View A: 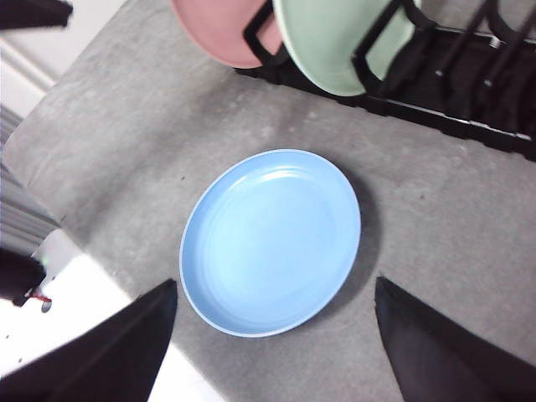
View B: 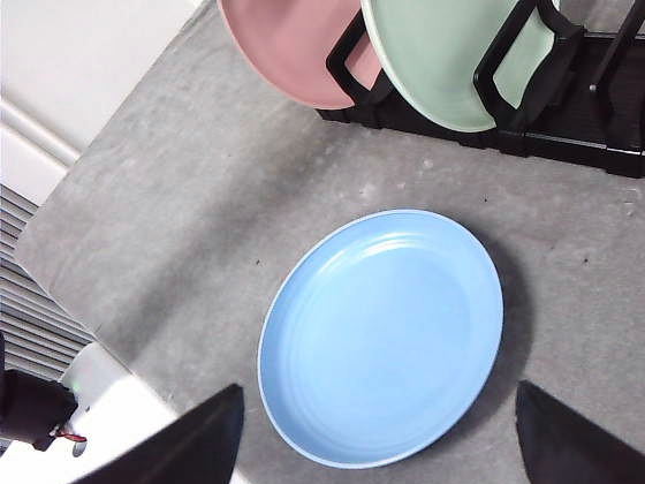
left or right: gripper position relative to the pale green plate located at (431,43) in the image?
left
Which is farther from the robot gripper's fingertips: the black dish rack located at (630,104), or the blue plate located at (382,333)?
the black dish rack
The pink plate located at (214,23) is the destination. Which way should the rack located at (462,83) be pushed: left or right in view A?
left
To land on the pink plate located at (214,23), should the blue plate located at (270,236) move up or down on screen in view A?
up
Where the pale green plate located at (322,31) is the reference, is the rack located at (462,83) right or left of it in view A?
right
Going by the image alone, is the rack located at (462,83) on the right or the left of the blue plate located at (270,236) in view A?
right
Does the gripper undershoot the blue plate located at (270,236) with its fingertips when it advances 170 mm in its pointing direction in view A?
yes
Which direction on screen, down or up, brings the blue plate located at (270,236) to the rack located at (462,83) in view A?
up
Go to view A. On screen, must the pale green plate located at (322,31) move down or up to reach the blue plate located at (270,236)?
down
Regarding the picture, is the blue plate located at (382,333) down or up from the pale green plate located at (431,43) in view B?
down
